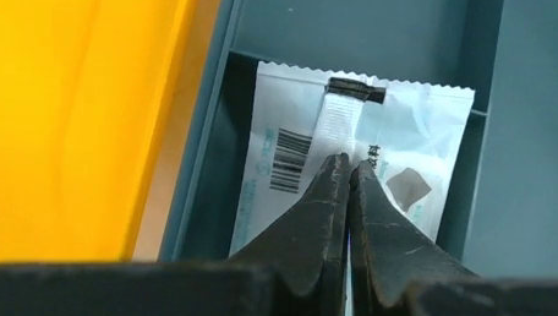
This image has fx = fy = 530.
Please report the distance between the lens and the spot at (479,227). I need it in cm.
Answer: 16.3
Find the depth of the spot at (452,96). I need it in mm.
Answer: 134
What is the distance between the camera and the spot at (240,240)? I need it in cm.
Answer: 14.6
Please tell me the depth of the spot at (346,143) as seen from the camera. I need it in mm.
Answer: 135
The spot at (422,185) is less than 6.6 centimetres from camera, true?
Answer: No.
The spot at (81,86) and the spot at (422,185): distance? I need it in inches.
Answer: 3.9
